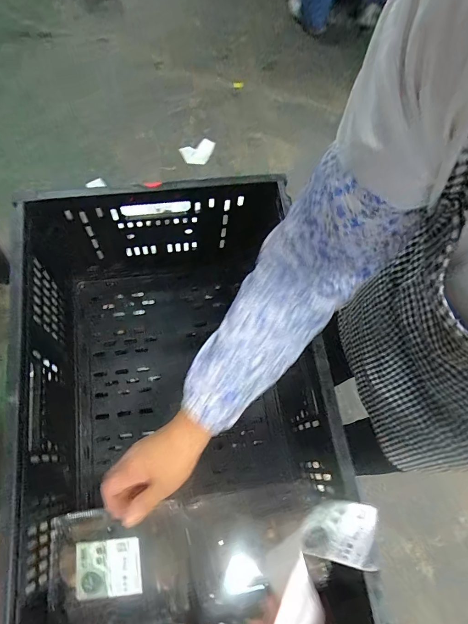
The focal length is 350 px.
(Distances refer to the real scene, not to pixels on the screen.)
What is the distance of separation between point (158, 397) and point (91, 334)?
183 mm

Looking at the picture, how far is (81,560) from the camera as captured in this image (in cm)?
37.6

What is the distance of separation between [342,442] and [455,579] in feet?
3.640

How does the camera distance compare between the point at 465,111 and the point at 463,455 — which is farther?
the point at 463,455

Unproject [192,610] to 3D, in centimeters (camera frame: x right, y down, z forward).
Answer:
(-5.1, 35.6, 37.2)

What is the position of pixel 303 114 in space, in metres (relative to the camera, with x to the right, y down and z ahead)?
(0.282, -0.832, 1.660)

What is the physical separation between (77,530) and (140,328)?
14.54 inches

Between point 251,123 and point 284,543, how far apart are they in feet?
5.214

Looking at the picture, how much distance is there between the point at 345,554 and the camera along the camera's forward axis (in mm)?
322

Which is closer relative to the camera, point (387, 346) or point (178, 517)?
point (178, 517)

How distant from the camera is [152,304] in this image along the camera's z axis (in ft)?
2.313

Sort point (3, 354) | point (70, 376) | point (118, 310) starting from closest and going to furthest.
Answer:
point (70, 376) < point (118, 310) < point (3, 354)

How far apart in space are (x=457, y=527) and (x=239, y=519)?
1089 mm

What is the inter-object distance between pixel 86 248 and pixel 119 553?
1.652 ft

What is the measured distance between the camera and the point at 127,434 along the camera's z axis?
1.912ft

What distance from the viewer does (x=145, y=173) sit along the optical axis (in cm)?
157.1

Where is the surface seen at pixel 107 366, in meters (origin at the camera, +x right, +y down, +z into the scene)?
(-0.243, 0.105, 0.635)

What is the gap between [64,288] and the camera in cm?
67.8

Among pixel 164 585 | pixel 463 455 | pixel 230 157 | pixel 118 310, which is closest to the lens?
pixel 164 585

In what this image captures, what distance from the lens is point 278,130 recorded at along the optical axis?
1622 millimetres

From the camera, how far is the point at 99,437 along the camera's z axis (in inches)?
22.58

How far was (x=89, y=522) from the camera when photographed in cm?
41.1

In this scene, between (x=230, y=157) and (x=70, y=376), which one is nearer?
(x=70, y=376)
